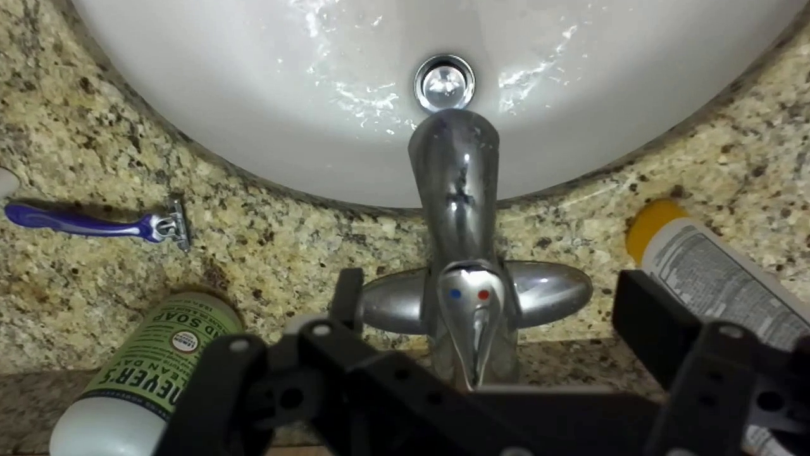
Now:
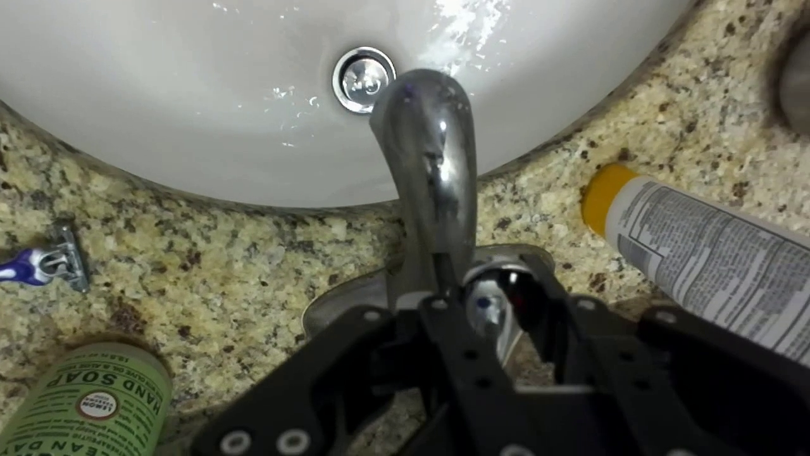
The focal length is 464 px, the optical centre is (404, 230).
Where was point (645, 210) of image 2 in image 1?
[677, 254]
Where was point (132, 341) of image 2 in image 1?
[217, 295]
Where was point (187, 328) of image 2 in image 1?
[259, 291]
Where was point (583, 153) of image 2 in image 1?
[632, 186]
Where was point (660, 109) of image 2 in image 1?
[723, 150]
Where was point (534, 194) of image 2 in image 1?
[577, 219]
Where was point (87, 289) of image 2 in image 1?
[188, 249]
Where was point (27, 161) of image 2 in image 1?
[155, 147]
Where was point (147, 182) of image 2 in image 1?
[239, 169]
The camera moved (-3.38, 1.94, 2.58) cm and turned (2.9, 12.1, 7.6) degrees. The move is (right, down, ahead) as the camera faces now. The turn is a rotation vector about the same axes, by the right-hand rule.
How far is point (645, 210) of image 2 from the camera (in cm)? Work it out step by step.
In image 1: (677, 254)
Lens distortion: small
Without the rotation = (677, 254) rotated by (-2.9, -12.1, -7.6) degrees = (561, 247)
Shift in x = 561 − 645 = -84 px
Pixels from centre = 561 − 404 = 157 px
Depth = (focal length × move right − pixels from centre × move ahead) ÷ shift = (464 × (-3.38) − 157 × 2.58) ÷ (-84) = (-1568.32 − 405.06) ÷ (-84) = -1973.38 ÷ (-84) = 23.5 cm
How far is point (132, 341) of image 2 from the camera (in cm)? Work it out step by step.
In image 1: (217, 295)
Lens distortion: small
Without the rotation = (217, 295) rotated by (-2.9, -12.1, -7.6) degrees = (102, 363)
Shift in x = 102 − 132 = -30 px
Pixels from centre = 102 − 404 = -302 px
Depth = (focal length × move right − pixels from centre × move ahead) ÷ shift = (464 × (-3.38) − (-302) × 2.58) ÷ (-30) = (-1568.32 − (-779.16)) ÷ (-30) = -789.16 ÷ (-30) = 26.3 cm
